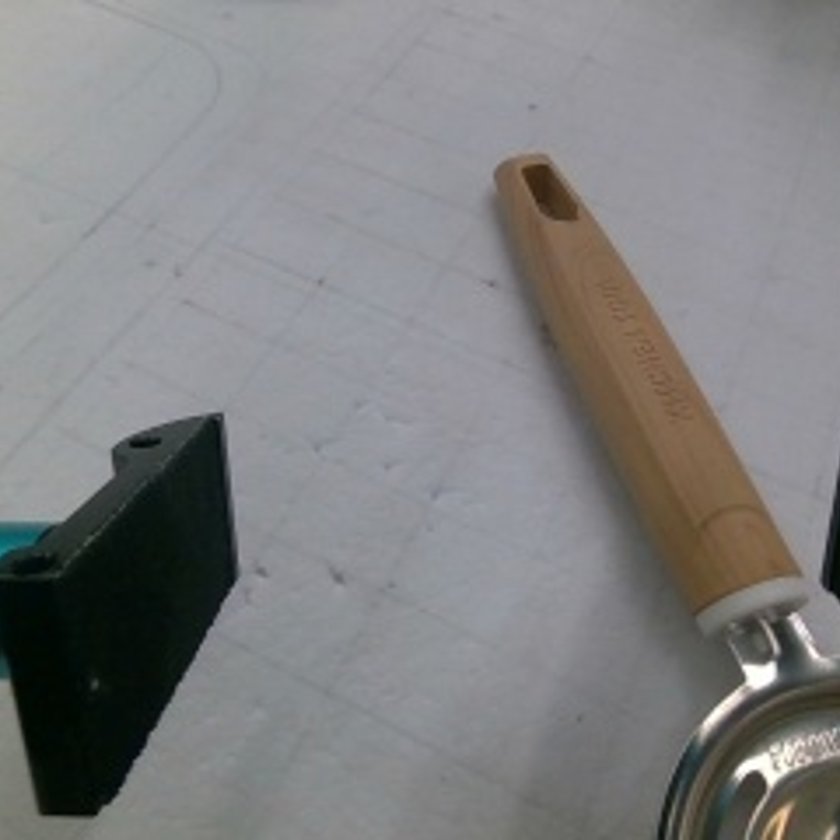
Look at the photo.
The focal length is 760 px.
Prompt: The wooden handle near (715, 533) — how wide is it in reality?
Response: 0.019 metres

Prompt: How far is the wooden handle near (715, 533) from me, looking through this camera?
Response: 0.131 metres

